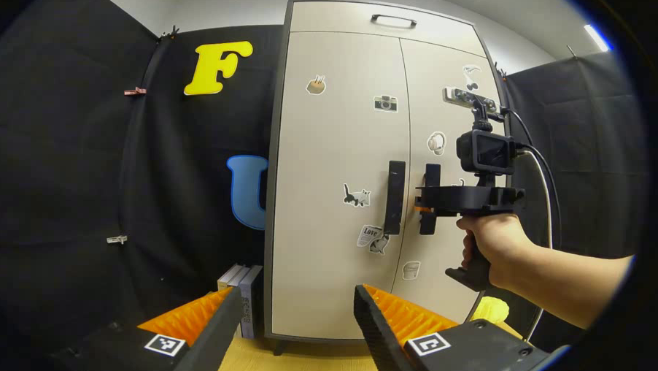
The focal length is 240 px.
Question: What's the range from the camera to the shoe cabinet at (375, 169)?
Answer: ~17 in

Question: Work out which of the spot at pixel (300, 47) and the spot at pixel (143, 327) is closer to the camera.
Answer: the spot at pixel (143, 327)

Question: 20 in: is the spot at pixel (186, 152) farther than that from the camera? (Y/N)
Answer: Y

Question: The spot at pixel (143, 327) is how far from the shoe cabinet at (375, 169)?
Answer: ~17 in

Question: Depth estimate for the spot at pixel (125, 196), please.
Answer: ~27 in

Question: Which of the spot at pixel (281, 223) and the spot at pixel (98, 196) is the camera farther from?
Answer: the spot at pixel (98, 196)

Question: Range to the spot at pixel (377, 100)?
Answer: ~17 in

